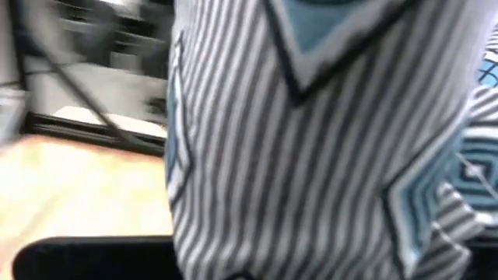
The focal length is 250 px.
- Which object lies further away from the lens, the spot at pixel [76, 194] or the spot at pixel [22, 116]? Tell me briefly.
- That would be the spot at pixel [22, 116].
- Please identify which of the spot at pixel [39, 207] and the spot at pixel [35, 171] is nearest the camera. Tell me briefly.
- The spot at pixel [39, 207] is nearer.
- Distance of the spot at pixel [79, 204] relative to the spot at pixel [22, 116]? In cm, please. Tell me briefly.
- I'd say 30.4 centimeters.
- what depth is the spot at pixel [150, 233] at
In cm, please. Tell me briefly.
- The depth is 46.2 centimeters.
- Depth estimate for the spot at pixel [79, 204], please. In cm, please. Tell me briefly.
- Approximately 47.5 centimeters.
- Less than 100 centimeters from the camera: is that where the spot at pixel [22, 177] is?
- yes
